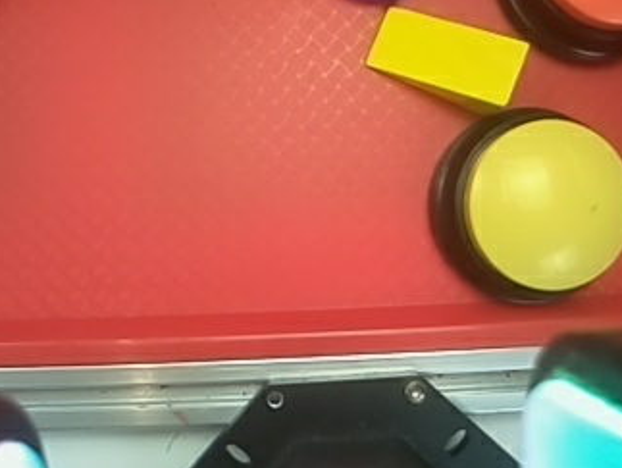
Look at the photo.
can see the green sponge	N.
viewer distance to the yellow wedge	10.8 inches.
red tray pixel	(287, 295)
